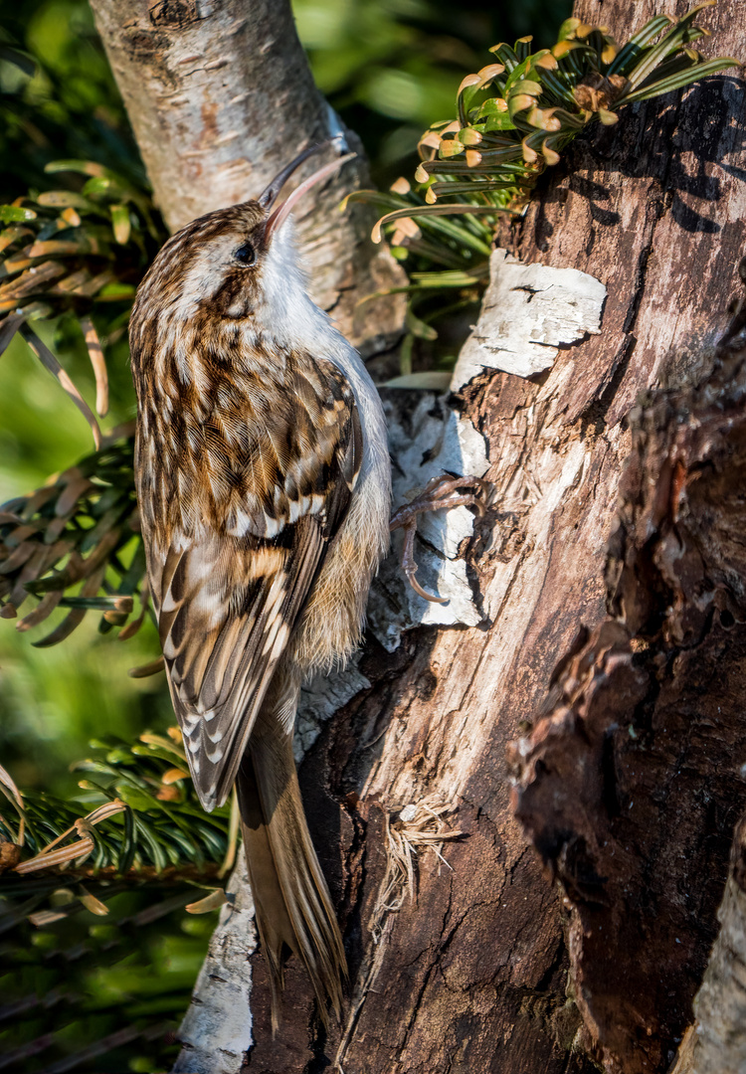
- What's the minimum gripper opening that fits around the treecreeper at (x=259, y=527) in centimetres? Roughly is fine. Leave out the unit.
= 4
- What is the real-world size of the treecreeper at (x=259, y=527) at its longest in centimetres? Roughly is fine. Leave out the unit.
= 12
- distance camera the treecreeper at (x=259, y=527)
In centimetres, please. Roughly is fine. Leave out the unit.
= 16
